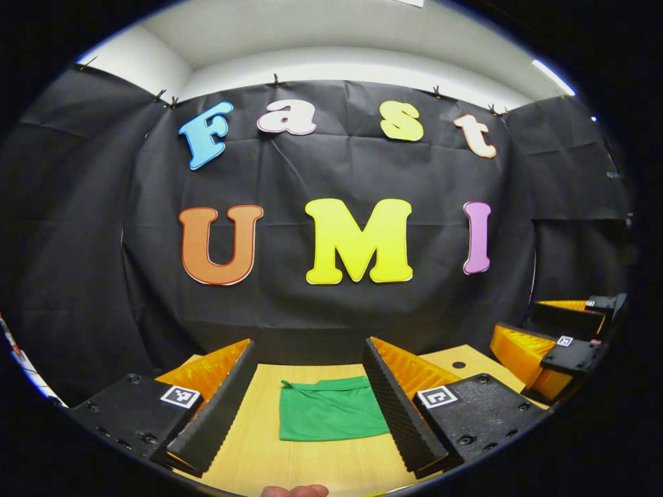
> Give me the depth of point [450, 288].
approx. 639 millimetres
> Depth to point [255, 93], please.
approx. 630 millimetres
> Say whether point [163, 267] is located less than 200 millimetres from the camera that shot this.
no
> need distance point [163, 267] to point [326, 306]
approx. 552 millimetres
> In this picture, how far from the camera is point [326, 306]?
approx. 615 millimetres
> What's the depth of point [433, 326] in this frame?
approx. 641 millimetres
> Estimate the distance from the camera to point [314, 100].
approx. 655 millimetres
> Depth estimate for point [210, 294], please.
approx. 585 millimetres
